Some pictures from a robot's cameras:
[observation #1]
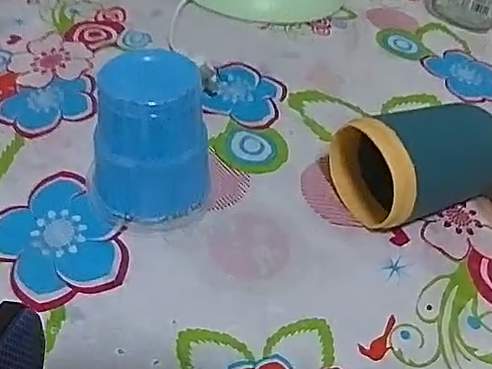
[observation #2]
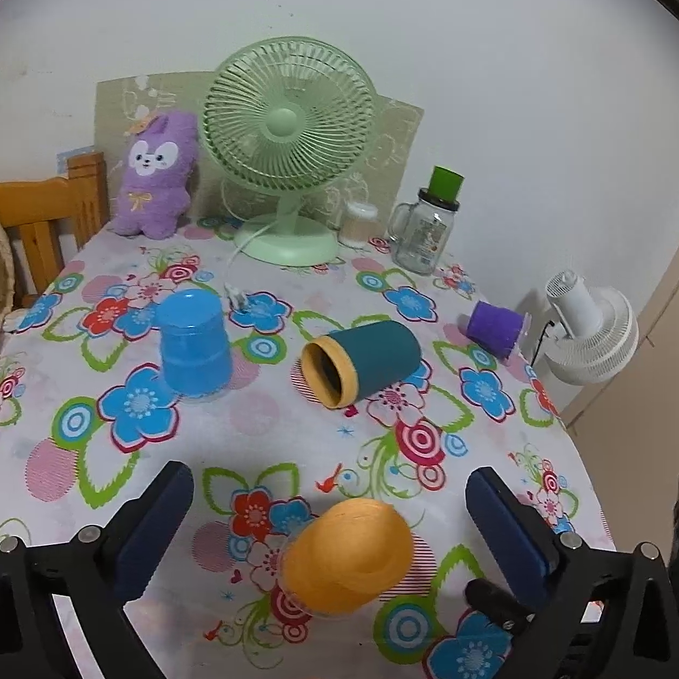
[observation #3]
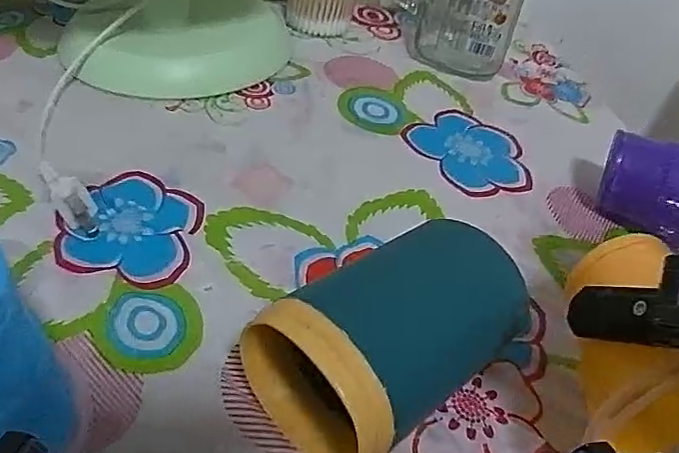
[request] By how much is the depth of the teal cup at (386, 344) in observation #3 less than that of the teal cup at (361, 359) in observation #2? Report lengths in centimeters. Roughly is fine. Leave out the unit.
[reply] 8
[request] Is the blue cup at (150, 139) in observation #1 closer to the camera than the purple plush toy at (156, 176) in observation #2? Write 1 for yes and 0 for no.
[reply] 1
